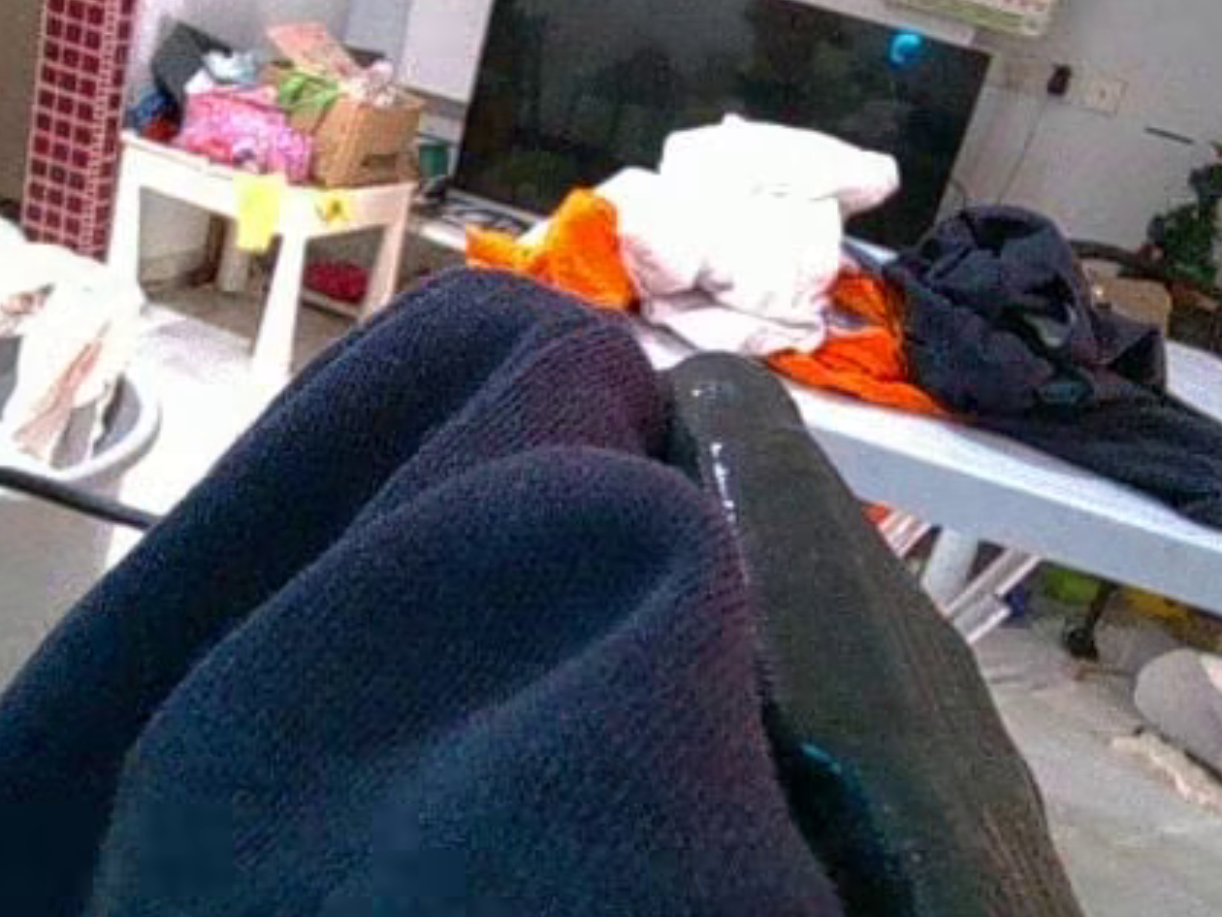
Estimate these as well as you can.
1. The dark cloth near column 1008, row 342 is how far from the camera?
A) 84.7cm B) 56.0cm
A) 84.7cm
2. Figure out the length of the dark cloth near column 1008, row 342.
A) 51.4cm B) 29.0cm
B) 29.0cm
